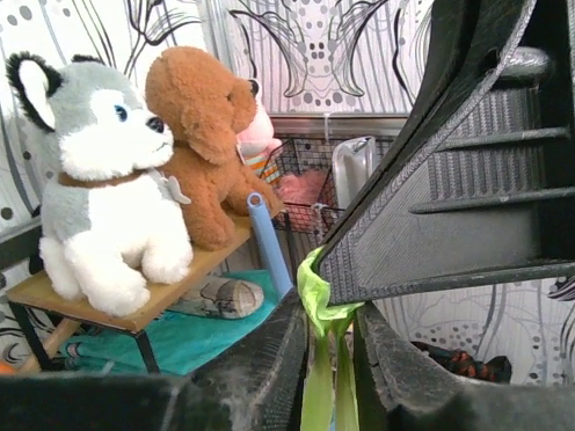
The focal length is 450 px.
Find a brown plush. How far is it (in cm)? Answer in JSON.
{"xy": [202, 130], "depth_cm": 48.3}
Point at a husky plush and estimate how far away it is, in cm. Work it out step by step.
Position in the image: (109, 189)
Edge pixels: (83, 57), (130, 314)
Span in pixels = sqrt((130 - 83)**2 + (314 - 57)**2) = 261 px
Physical span ~ 24.4 cm
Distance from the camera = focal length * physical span / span in pixels = 450 * 24.4 / 261 = 42.1 cm
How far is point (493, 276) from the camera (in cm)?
13.2
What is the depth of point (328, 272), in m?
0.128
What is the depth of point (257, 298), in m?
0.604
